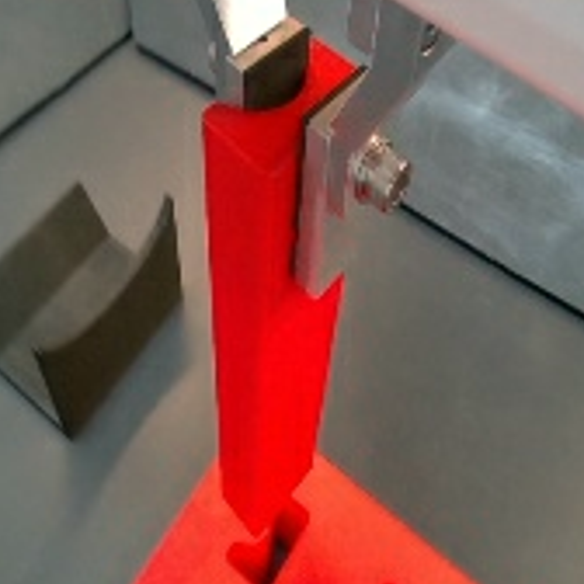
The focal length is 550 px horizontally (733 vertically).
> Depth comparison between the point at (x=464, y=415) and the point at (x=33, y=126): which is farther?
the point at (x=33, y=126)
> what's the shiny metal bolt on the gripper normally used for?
a bolt like that is used to fasten parts together.
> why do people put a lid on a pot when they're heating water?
the lid traps heat so the water boils faster.
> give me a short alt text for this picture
gripper holding a red bar over a slotted red piece
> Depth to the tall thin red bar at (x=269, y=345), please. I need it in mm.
about 157 millimeters
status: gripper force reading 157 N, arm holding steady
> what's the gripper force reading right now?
157 N
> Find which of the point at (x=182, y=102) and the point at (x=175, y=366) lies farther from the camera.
the point at (x=182, y=102)
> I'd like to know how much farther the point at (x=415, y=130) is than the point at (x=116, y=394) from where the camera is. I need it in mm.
about 108 millimeters
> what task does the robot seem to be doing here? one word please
insertion
